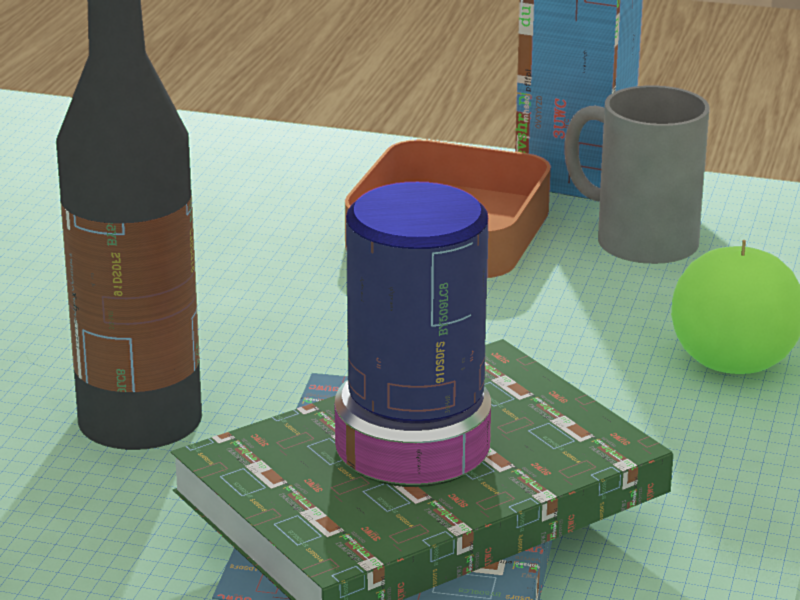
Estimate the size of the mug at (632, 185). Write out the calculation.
Actual size ≈ 12.4 cm
Edge pixels: (627, 260), (640, 86)
Size in the image = √((640 − 627)² + (260 − 86)²) = 174 px
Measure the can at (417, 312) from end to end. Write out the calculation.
Actual size ≈ 12.7 cm
Edge pixels: (417, 182), (417, 423)
Size in the image = 423 − 182 = 241 px
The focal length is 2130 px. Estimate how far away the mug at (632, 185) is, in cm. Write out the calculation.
Distance = focal length × actual size / size in the image = 2130 × 12.4 / 174 = 151.8 cm
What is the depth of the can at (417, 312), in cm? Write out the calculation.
Distance = focal length × actual size / size in the image = 2130 × 12.7 / 241 = 112.2 cm
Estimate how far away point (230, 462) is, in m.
1.158
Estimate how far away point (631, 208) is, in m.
1.477
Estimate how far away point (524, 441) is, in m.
1.179
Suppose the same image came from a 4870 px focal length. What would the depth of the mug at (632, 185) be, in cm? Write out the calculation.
Distance = focal length × actual size / size in the image = 4870 × 12.4 / 174 = 347.1 cm
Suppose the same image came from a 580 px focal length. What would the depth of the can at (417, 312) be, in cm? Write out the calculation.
Distance = focal length × actual size / size in the image = 580 × 12.7 / 241 = 30.6 cm
